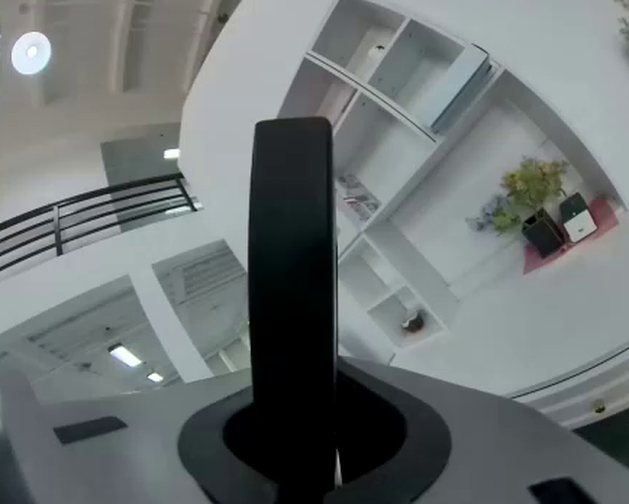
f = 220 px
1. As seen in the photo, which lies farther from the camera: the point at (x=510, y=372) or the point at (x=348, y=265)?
point at (x=348, y=265)
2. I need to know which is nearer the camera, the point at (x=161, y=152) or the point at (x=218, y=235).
point at (x=218, y=235)
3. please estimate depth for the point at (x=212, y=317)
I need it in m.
4.26
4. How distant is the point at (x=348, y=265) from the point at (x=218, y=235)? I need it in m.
1.75
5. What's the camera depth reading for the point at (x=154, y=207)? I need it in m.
2.46
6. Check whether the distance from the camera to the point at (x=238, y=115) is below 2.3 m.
yes
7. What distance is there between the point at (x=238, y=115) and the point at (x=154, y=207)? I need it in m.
1.81
